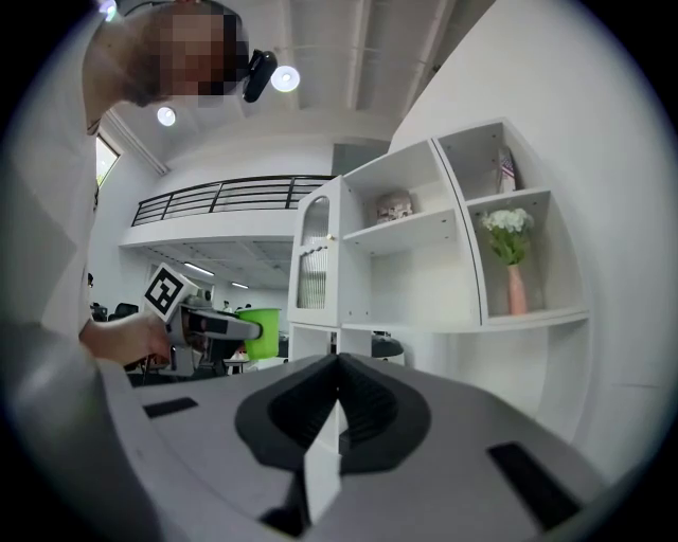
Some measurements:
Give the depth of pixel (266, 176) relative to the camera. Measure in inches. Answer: 104.4 in
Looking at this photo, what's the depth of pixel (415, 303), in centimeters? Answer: 60.5 cm
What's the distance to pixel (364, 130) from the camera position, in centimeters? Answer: 288.3 cm
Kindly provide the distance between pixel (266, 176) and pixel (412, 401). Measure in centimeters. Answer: 351.8 cm
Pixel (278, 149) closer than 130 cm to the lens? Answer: no
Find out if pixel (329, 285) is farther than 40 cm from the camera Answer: yes
